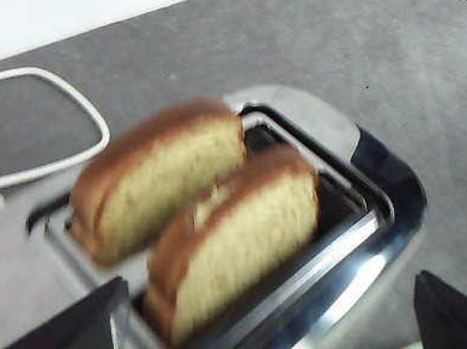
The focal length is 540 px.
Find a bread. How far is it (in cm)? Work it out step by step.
Location: (149, 175)
Edge pixels: (76, 237), (228, 109)
Apparent span = √((228 - 76)² + (237 - 109)²) = 199 px
True span ≈ 10.2 cm
Distance from the camera = focal length · true span / apparent span = 540 · 10.2 / 199 = 27.7 cm
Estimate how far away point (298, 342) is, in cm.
24.8
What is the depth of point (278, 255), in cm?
29.2
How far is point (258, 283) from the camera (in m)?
0.284
